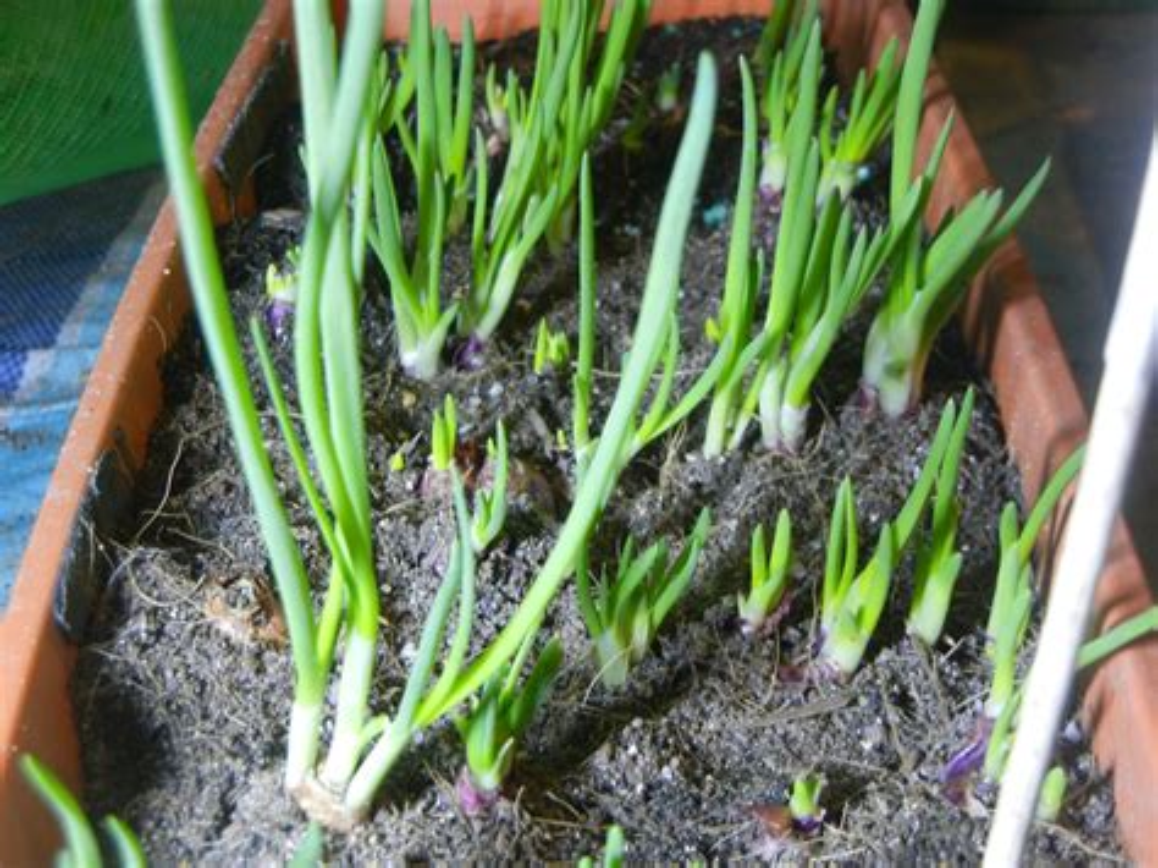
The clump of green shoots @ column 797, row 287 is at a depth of 788 mm.
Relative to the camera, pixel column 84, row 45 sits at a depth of 993 mm.
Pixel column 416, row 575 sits 805 mm from the camera.
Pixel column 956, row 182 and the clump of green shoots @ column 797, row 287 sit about 151 mm from each other.
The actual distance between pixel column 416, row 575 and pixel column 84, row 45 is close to 321 mm.
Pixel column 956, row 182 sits 912 mm from the camera.
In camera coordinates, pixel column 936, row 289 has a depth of 812 mm.
